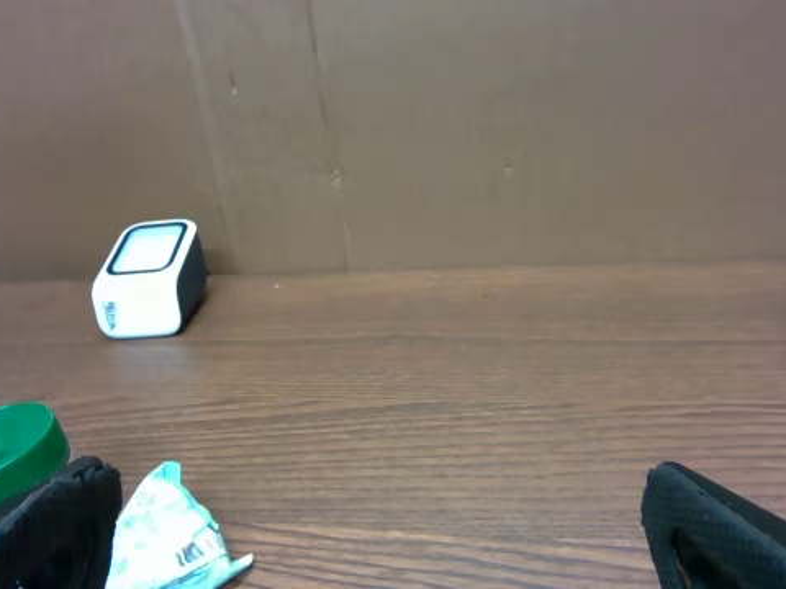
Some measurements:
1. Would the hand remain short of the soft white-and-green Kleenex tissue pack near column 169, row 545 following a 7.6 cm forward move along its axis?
Yes.
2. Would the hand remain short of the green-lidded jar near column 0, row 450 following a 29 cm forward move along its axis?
No.
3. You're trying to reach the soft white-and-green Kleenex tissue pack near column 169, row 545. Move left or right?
It's left for the soft white-and-green Kleenex tissue pack near column 169, row 545.
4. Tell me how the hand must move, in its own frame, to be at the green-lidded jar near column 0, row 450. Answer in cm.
In the end effector's own frame, reaching the green-lidded jar near column 0, row 450 takes a move of 20.4 cm left, 11.8 cm down and 14.1 cm forward.
